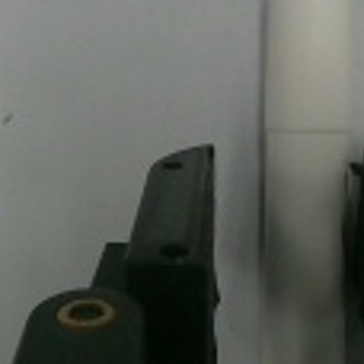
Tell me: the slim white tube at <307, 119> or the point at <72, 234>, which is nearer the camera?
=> The slim white tube at <307, 119>.
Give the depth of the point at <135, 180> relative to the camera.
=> 12.2 centimeters.
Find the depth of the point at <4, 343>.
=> 13.3 centimeters.
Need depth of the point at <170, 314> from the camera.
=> 7.3 centimeters.
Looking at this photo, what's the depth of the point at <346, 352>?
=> 10.9 centimeters.
